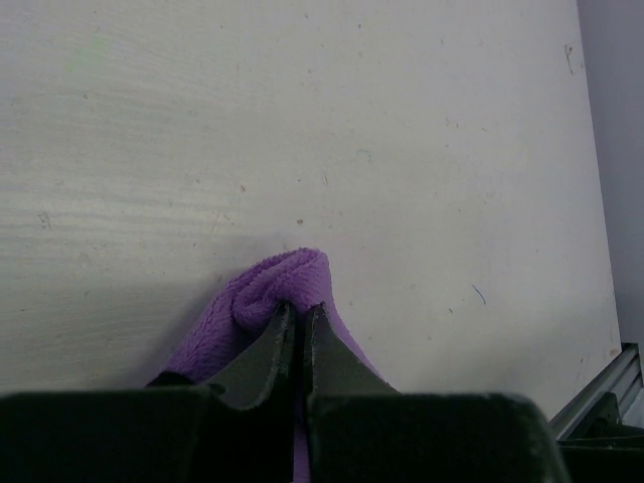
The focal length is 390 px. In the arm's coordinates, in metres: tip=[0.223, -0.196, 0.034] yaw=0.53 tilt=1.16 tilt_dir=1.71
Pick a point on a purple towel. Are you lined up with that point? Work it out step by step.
Purple towel: pixel (296, 277)
Where the gripper would land if it went straight down: (264, 309)
Offset right in the picture ≈ -0.009 m, ignoring height (the point only appears right of the landing spot because of the viewpoint)
Offset up in the picture ≈ 0.011 m
Picture right, in the arm's axes = (cos(yaw), sin(yaw)) = (cos(0.53), sin(0.53)) = (0.863, 0.506)
Picture up, in the arm's axes = (-sin(yaw), cos(yaw)) = (-0.506, 0.863)
Move = offset right × picture right + offset up × picture up = -0.009 × (0.863, 0.506) + 0.011 × (-0.506, 0.863) = (-0.013, 0.005) m
Target = tip + move = (0.223, -0.196) + (-0.013, 0.005) = (0.210, -0.191) m
Length of the move = √((-0.013)² + 0.005²) = 0.014 m
Lined up (within 0.02 m)? 0.014 < 0.02, so yes
